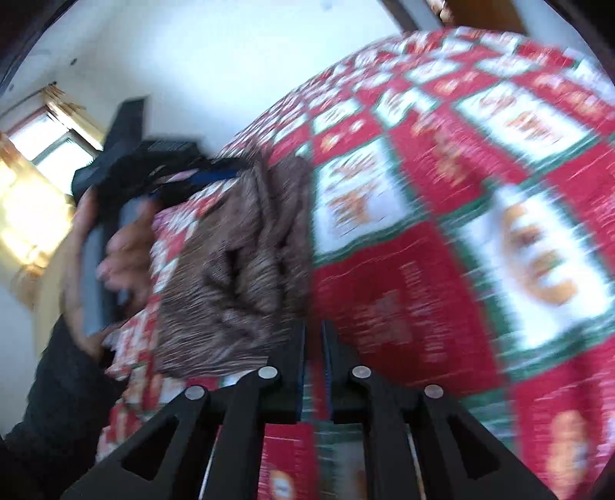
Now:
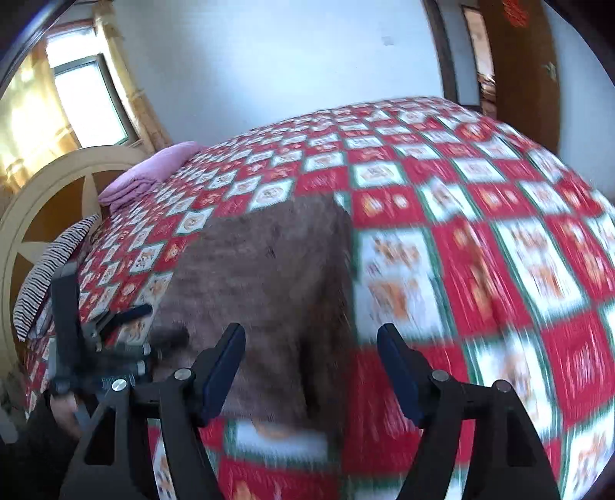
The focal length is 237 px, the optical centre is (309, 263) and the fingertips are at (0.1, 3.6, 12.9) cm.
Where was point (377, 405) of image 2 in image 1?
[342, 317]
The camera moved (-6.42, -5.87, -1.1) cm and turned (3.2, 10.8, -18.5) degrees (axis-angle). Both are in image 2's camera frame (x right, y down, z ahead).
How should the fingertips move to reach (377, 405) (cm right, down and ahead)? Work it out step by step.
Same point in image 1: (342, 317)
Lens distortion: too large to triangulate
Depth ≈ 13.8 cm
Right of the camera ≈ 4.7 cm
Down from the camera ≈ 9.8 cm
Offset = (right, down, depth) - fingertips = (4.7, 9.8, 13.8) - (0.1, 3.6, 12.9) = (4.6, 6.2, 0.9) cm
Would closing now pinch that exact spot? no
